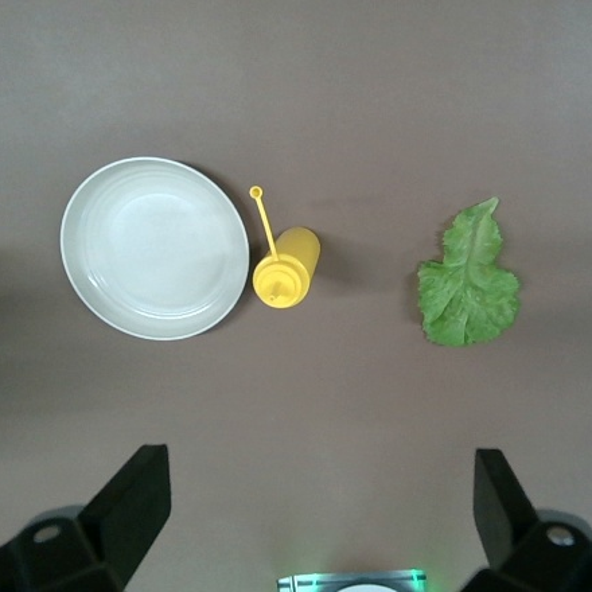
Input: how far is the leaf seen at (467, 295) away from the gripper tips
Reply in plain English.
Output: Looks like 430 millimeters.
